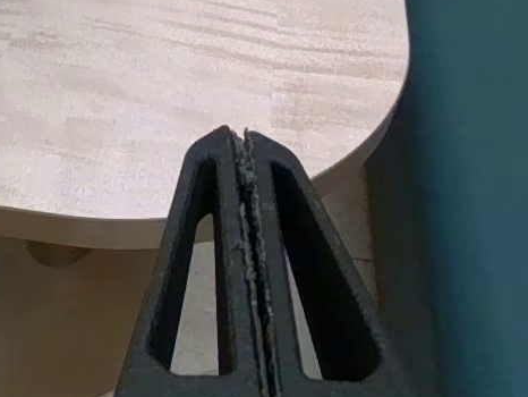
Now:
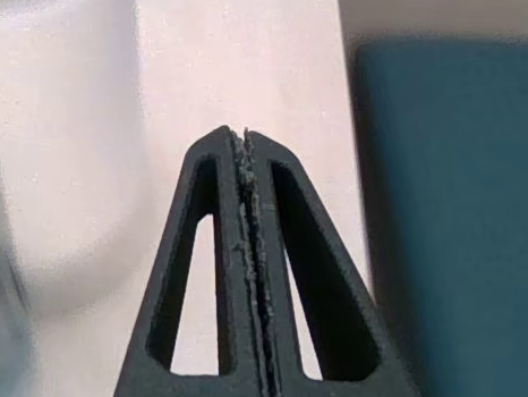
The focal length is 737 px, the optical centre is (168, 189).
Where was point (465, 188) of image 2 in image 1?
out of view
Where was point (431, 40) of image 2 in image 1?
out of view
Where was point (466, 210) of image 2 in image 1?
[483, 9]
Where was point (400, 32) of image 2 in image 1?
out of view
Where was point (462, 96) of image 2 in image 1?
out of view
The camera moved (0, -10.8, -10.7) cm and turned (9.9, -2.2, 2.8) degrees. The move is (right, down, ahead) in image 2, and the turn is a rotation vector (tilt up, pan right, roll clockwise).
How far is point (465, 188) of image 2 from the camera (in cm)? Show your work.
Match in image 1: out of view, so can't triangulate
Estimated depth ≈ 101.8 cm
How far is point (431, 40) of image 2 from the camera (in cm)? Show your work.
Match in image 1: out of view, so can't triangulate
Estimated depth ≈ 133.5 cm
